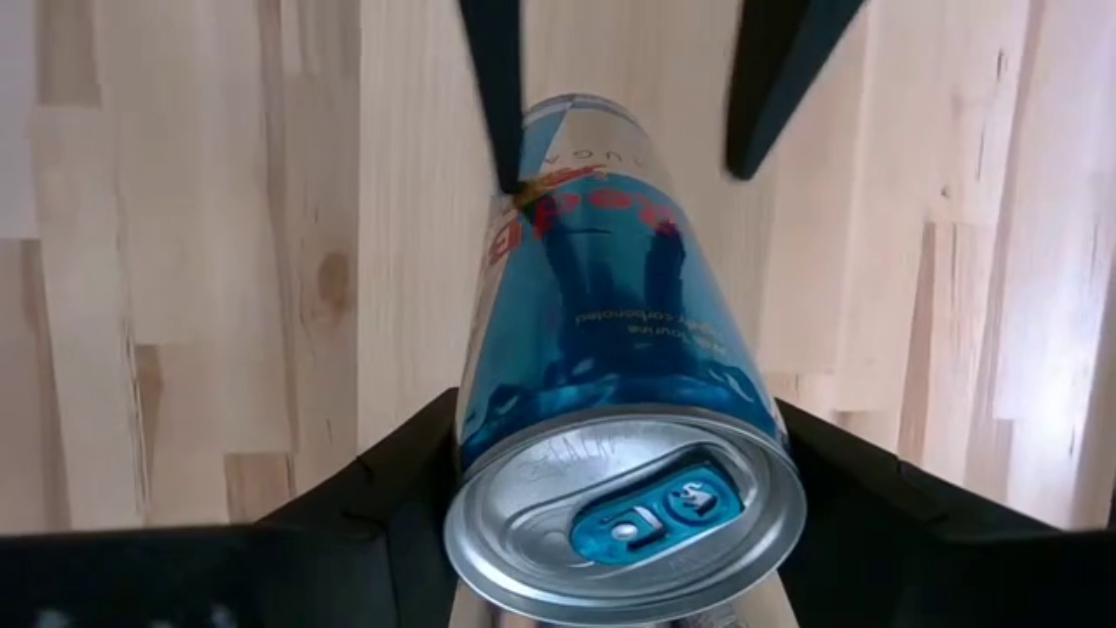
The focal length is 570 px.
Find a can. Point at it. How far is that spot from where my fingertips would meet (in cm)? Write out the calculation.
Where the fingertips would meet: pixel (623, 410), depth ≈ 10.9 cm
Can: pixel (625, 515), depth ≈ 7.8 cm
Forward = object depth - fingertip depth = 7.8 - 10.9 = -3.1 cm
Right of the fingertips ≈ -0.3 cm
Down from the fingertips ≈ 0.9 cm
Distance = √(forward² + right² + down²) = √((-3.1)² + (-0.3)² + 0.9²) = 3.2 cm
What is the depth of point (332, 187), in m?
0.304
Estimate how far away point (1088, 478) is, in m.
0.347
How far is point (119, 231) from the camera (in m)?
0.302
